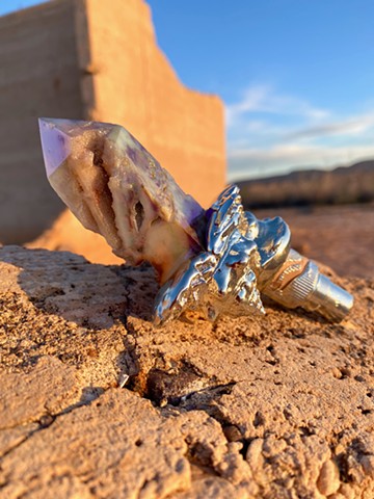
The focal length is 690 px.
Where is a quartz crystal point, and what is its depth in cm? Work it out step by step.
Pixel: (123, 193)
Edges: (42, 119), (189, 256)
Size in the image = sqrt((189 - 42)^2 + (256 - 119)^2) = 201 px
Real size: about 7.5 cm
Distance from the camera = focal length * real size / size in the image = 690 * 7.5 / 201 = 25.7 cm
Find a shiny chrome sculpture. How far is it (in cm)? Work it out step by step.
Pixel: (180, 228)
Edges: (43, 143), (342, 318)
Size in the image = sqrt((342 - 43)^2 + (318 - 143)^2) = 346 px
Real size: about 13.0 cm
Distance from the camera = focal length * real size / size in the image = 690 * 13.0 / 346 = 25.9 cm
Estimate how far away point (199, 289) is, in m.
0.252
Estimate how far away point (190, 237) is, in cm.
26.2
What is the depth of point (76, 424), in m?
0.209
